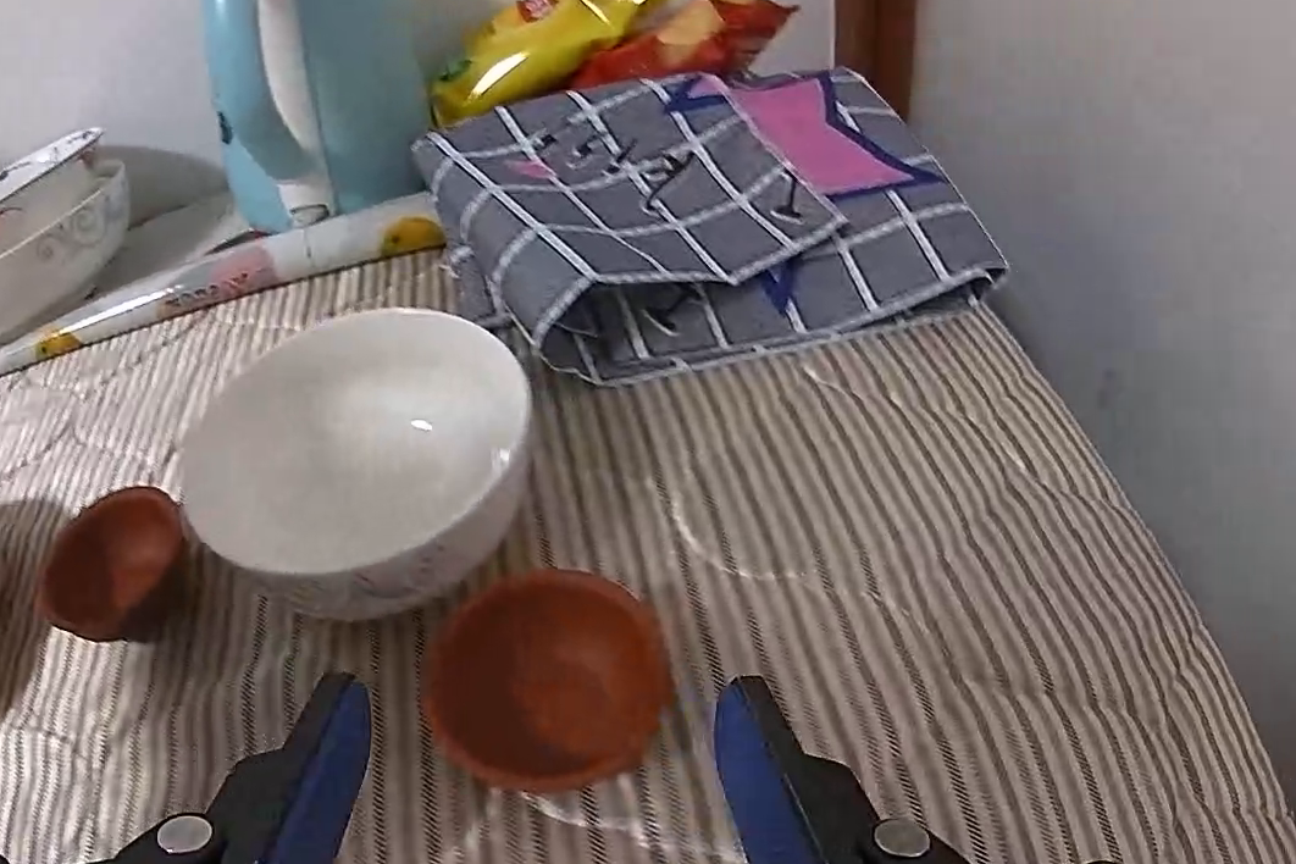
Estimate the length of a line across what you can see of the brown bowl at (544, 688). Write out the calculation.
Physical span: about 7.1 cm
Edges: (424, 680), (670, 680)
Apparent span = 670 - 424 = 246 px
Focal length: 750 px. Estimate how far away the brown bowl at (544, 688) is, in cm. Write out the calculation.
Depth = focal length * physical span / apparent span = 750 * 7.1 / 246 = 21.6 cm
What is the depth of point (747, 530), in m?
0.266
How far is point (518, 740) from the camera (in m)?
0.215
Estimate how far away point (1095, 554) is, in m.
0.235
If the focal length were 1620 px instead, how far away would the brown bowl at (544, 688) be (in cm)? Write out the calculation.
Depth = focal length * physical span / apparent span = 1620 * 7.1 / 246 = 46.8 cm
